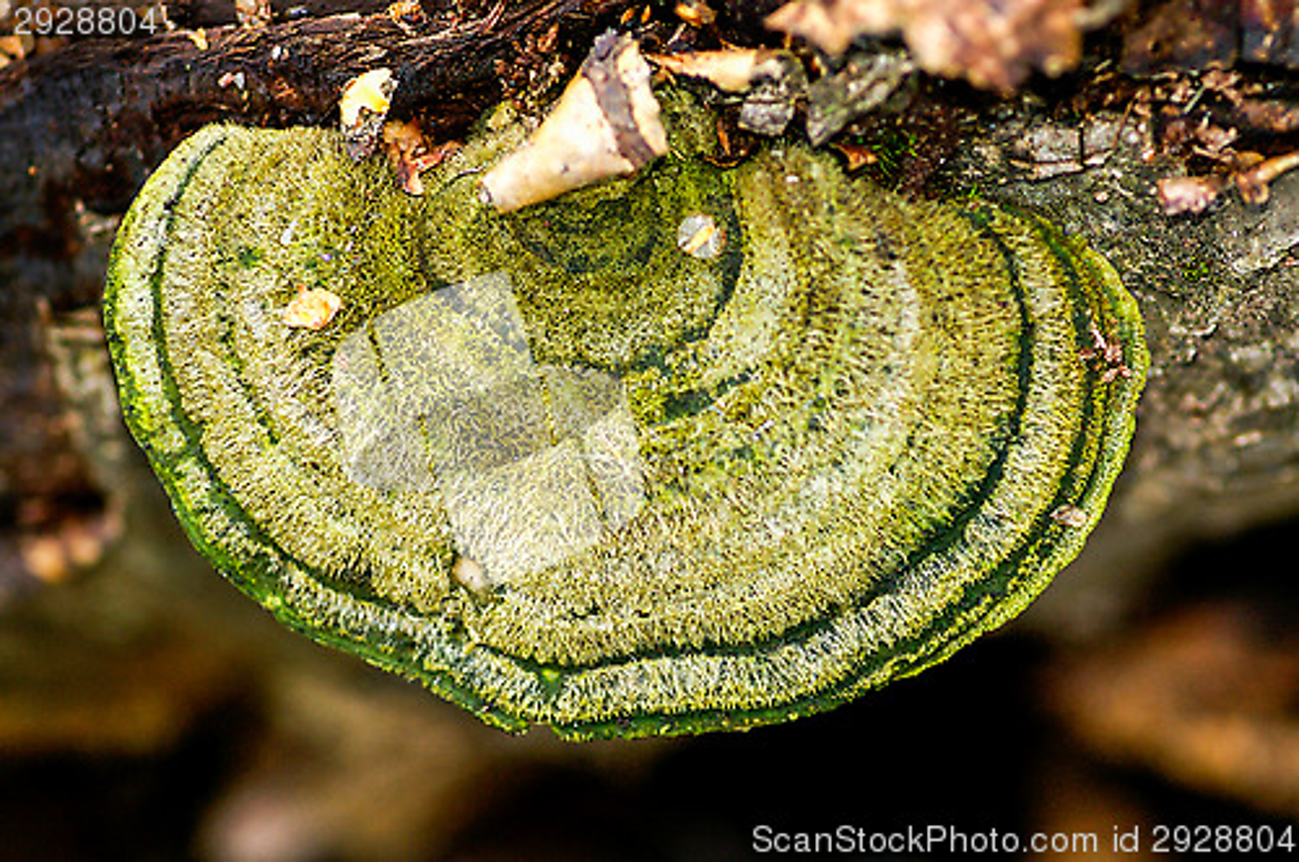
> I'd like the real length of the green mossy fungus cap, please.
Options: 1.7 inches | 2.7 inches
2.7 inches
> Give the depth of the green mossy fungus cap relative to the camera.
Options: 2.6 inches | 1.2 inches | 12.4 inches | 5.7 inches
2.6 inches
